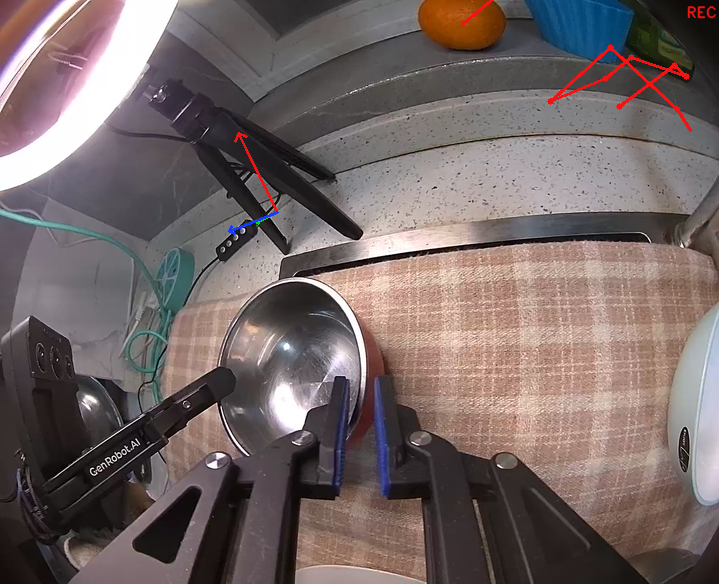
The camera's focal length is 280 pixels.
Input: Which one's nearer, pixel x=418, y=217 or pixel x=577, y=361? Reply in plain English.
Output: That would be pixel x=577, y=361.
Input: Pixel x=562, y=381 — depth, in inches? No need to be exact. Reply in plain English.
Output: About 5 inches.
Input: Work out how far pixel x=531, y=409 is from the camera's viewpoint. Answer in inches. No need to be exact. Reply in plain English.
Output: That's 5 inches.
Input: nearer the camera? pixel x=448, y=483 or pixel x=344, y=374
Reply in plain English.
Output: That would be pixel x=448, y=483.
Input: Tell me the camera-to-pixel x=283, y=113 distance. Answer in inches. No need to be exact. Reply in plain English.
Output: The camera is 9 inches from pixel x=283, y=113.
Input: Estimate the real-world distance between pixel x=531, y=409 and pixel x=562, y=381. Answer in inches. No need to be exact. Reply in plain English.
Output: It's about 1 inch.
